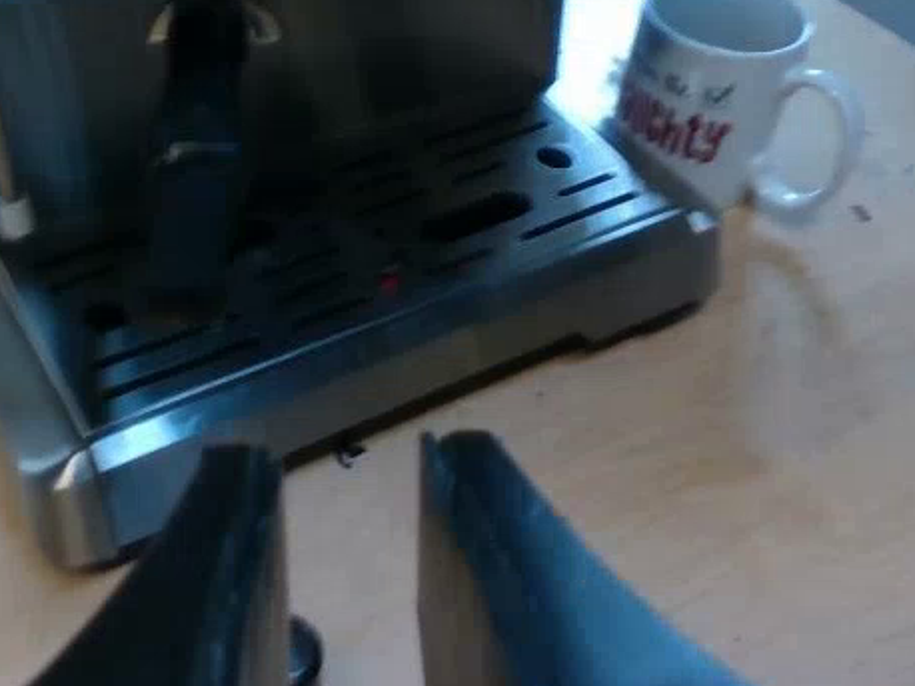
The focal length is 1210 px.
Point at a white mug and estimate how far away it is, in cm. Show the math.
Location: (730, 99)
Edge pixels: (627, 64), (862, 130)
Span in the image = sqrt((862 - 627)^2 + (130 - 64)^2) = 244 px
Physical span: about 11.1 cm
Distance from the camera = focal length * physical span / span in the image = 1210 * 11.1 / 244 = 55.0 cm
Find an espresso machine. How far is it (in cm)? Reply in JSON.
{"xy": [206, 13], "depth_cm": 36.4}
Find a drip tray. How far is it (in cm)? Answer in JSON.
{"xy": [460, 247], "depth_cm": 50.7}
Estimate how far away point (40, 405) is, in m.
0.435
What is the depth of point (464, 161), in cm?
55.1
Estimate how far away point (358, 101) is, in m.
0.550
